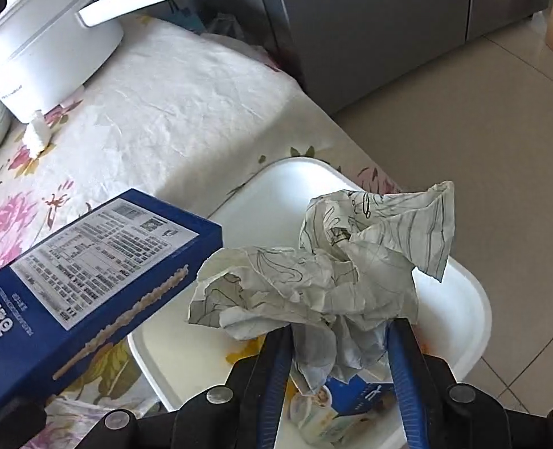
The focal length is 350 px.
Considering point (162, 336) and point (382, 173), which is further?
point (382, 173)

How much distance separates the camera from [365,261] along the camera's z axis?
3.62 inches

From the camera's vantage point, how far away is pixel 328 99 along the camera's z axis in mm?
562

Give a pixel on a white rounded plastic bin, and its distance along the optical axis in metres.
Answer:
(470,312), 0.206 metres

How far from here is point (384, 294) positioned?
9.6 centimetres

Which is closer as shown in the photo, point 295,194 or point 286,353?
point 286,353

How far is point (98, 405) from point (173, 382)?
134 mm

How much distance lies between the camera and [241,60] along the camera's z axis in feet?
1.033

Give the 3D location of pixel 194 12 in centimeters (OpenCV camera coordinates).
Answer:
(-24.3, -56.0, 79.7)

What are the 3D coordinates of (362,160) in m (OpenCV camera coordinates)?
(0.083, -0.064, 0.333)

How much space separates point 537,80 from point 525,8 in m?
0.252

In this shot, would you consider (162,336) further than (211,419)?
Yes

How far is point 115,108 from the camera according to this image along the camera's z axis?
0.351m

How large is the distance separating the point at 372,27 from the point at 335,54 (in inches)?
3.17

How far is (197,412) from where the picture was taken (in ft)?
0.233

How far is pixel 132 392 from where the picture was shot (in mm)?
327

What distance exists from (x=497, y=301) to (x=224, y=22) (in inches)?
27.01

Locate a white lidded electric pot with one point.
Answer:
(49, 49)

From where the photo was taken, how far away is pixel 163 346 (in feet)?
0.935
